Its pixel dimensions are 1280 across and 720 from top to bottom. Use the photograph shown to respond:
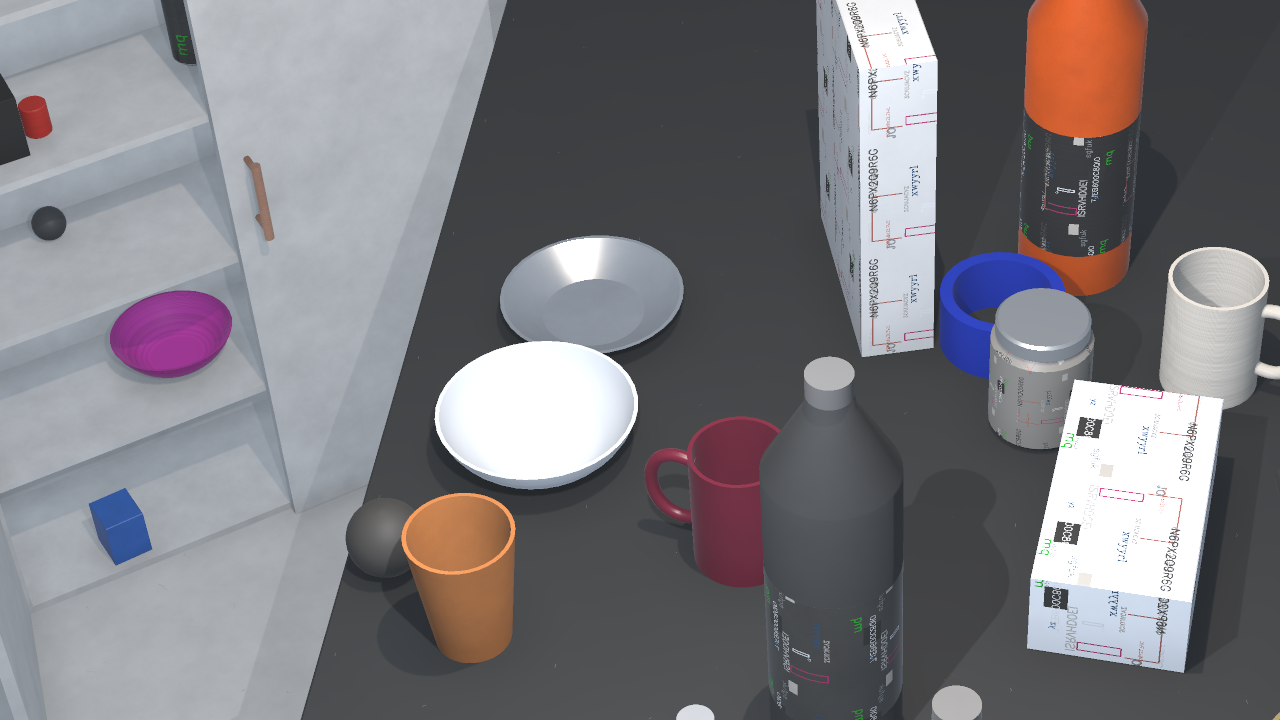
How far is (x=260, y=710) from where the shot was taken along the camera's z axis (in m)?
3.007

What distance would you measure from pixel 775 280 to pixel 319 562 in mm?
1233

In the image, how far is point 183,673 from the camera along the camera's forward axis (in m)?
3.058

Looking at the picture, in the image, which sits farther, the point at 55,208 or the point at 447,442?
the point at 55,208

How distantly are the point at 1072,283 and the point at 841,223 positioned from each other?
188mm

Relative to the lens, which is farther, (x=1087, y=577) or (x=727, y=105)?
(x=727, y=105)

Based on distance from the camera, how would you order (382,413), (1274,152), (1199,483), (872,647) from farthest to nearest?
(382,413) > (1274,152) > (1199,483) > (872,647)

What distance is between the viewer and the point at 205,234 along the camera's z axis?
301.6 cm

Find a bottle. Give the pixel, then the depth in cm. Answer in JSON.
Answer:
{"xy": [833, 557], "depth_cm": 158.5}

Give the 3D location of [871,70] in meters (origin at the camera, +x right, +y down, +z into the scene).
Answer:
(0.163, -0.204, 1.841)

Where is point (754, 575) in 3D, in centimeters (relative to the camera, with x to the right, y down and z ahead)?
(8.0, 15.1, 183.9)

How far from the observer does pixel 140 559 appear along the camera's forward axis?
125.54 inches

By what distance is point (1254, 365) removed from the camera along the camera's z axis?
193.9 cm

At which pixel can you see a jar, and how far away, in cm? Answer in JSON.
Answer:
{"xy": [1037, 365], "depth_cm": 187.3}

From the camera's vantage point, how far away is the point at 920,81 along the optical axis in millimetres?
1853

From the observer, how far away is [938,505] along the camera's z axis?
1894 millimetres

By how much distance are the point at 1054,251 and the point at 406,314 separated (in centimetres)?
126.0

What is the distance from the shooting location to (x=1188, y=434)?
183.1 centimetres

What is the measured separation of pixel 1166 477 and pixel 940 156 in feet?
1.596
